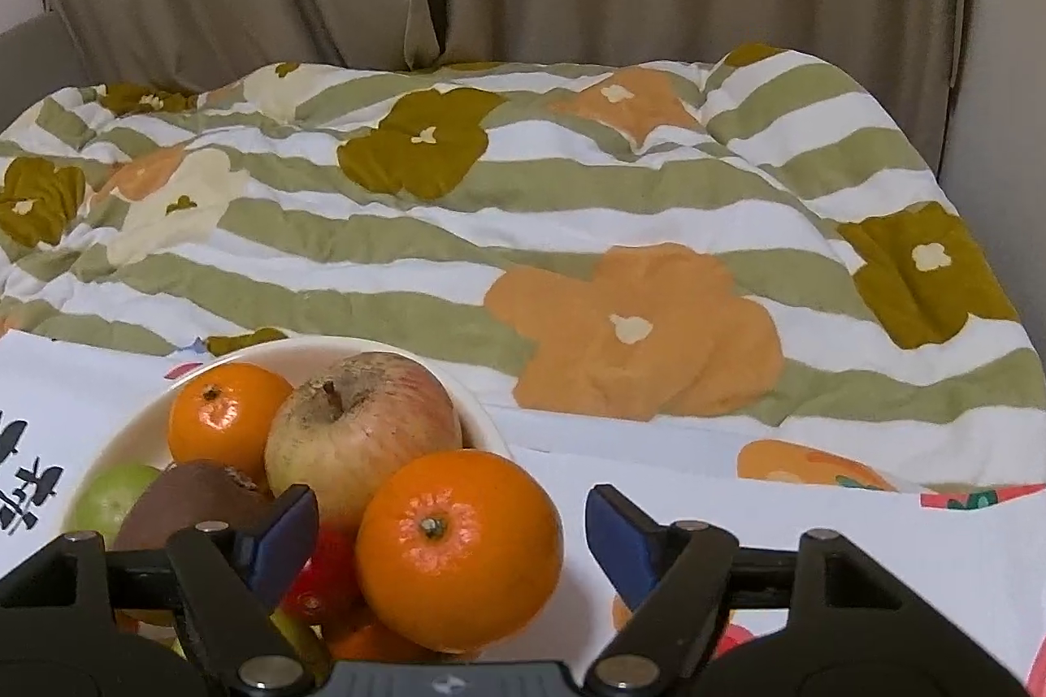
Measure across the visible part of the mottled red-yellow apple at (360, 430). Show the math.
Real span ≈ 6.1 cm
Endpoints: (293, 484), (433, 374)
Span in pixels = sqrt((433 - 293)^2 + (484 - 374)^2) = 178 px
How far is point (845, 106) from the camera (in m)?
0.657
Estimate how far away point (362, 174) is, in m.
0.837
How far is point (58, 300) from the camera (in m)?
0.798
